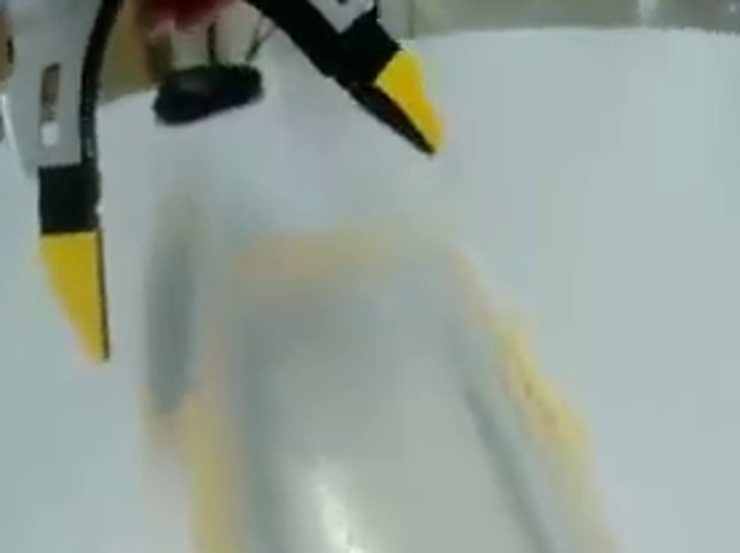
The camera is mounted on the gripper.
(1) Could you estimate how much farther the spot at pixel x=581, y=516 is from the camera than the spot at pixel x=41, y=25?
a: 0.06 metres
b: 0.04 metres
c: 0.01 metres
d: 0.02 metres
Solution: a
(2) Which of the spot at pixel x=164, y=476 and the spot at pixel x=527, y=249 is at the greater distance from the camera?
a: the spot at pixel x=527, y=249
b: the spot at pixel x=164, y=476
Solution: a
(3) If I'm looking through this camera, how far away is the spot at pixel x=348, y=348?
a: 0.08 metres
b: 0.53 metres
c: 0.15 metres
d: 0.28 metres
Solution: d
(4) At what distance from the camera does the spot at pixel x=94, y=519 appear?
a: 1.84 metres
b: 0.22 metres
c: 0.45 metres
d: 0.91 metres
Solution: b
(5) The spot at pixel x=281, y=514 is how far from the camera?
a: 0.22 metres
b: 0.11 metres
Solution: a
